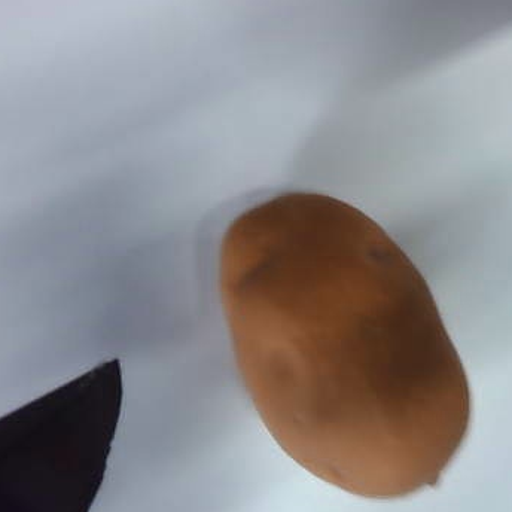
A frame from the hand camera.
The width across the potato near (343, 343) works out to 5.6 cm.
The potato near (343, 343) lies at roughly 16.5 cm from the camera.
